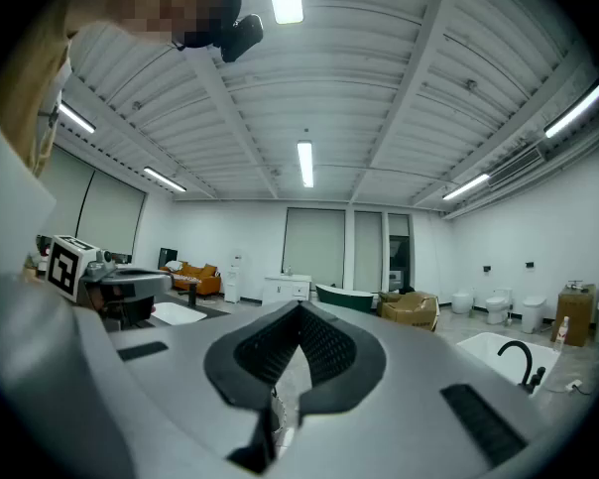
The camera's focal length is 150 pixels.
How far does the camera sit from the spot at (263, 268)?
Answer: It's roughly 3.753 meters from the lens.
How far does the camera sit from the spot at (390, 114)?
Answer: It's roughly 1.234 meters from the lens.
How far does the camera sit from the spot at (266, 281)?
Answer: It's roughly 3.174 meters from the lens.
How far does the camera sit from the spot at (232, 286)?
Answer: It's roughly 3.429 meters from the lens.
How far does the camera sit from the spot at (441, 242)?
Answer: It's roughly 3.293 meters from the lens.
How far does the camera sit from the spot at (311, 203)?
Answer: It's roughly 3.886 meters from the lens.
